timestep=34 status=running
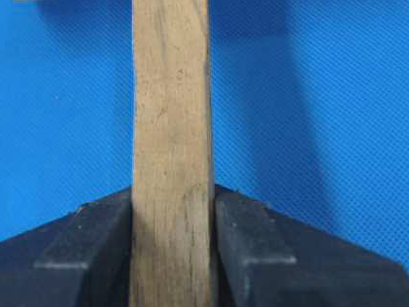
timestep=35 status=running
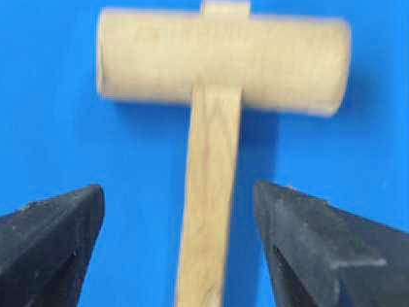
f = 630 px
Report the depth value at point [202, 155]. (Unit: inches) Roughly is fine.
11 in
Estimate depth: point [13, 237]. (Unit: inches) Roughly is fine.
4 in
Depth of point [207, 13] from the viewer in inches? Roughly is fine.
12 in
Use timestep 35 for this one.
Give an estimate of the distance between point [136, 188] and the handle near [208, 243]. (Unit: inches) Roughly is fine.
2 in
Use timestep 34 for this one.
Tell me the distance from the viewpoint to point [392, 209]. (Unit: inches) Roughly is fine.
8 in
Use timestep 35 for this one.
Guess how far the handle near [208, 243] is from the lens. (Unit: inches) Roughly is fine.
10 in
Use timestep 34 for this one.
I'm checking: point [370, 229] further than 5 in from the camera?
Yep
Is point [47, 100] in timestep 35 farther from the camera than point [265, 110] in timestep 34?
Yep
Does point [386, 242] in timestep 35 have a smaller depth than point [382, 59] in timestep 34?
Yep
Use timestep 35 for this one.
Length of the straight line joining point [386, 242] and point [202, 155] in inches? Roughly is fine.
7 in
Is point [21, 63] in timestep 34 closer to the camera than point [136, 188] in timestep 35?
Yep
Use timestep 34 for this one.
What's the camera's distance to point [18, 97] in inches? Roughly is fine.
9 in
